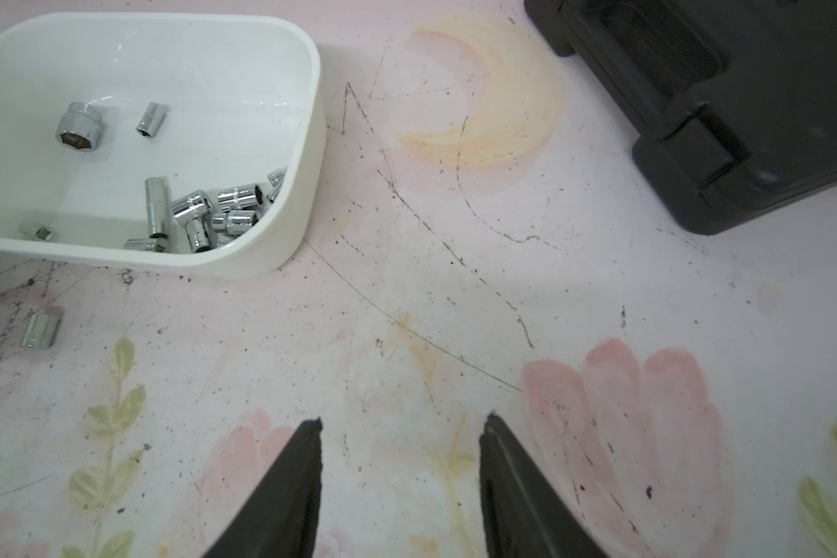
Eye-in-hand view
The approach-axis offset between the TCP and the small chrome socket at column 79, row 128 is 21.5 centimeters.
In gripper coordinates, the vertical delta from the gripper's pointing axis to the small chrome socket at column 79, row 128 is 3.5 centimeters up.
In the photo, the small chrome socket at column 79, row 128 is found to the left of the gripper.
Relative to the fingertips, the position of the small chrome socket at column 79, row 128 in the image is higher.
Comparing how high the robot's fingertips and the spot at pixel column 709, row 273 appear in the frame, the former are lower.
